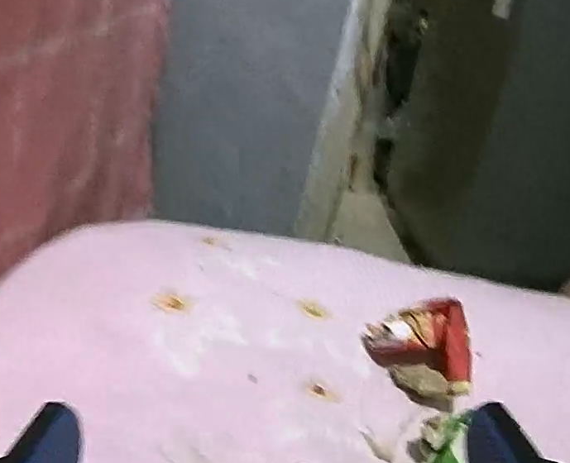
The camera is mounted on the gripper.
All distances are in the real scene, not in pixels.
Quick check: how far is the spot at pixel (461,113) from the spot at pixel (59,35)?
100.9 centimeters
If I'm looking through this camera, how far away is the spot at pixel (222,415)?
17.6 centimeters
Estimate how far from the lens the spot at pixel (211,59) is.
56.6 centimeters
